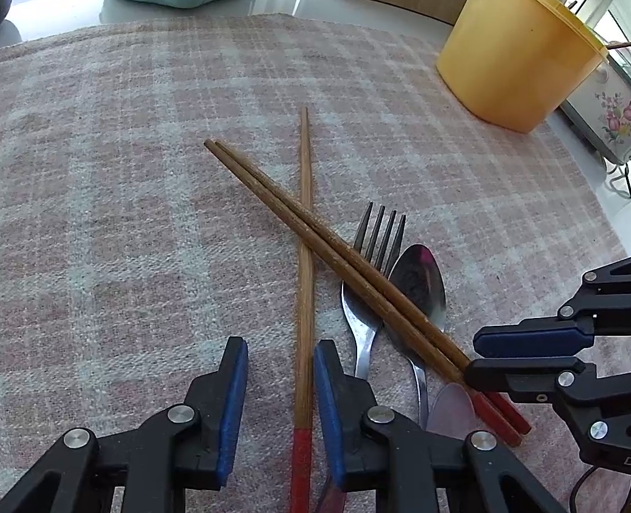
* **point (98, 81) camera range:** 16.4 cm.
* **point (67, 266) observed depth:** 11.6 cm.
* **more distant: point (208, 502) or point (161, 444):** Point (208, 502).
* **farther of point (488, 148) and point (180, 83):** Point (488, 148).
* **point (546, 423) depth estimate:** 15.6 cm.
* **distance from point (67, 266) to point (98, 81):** 12.9 cm.
